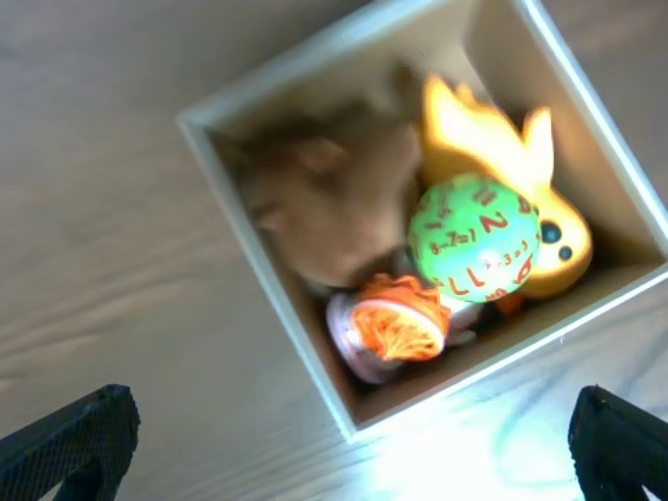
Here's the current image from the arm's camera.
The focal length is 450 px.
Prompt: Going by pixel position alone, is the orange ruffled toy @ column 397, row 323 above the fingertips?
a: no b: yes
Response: b

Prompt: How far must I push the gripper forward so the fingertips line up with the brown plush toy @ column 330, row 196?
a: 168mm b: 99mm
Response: a

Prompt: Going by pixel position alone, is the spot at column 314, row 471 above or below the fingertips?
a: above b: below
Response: b

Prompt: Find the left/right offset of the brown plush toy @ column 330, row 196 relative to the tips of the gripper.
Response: left 8mm

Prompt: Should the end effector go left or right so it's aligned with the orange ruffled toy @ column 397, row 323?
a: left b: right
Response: b

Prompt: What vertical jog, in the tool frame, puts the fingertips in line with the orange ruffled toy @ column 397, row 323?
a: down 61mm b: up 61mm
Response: a

